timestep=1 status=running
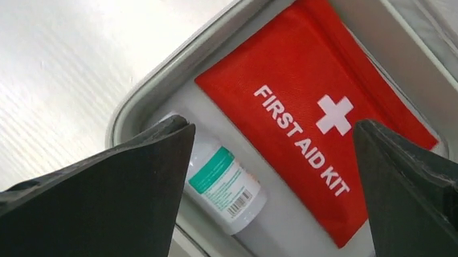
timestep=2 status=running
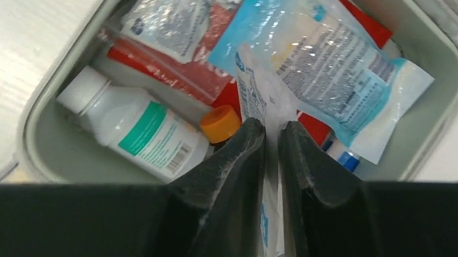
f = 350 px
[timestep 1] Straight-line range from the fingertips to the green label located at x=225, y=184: 12.4 cm.
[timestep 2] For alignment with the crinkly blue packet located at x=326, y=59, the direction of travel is right.
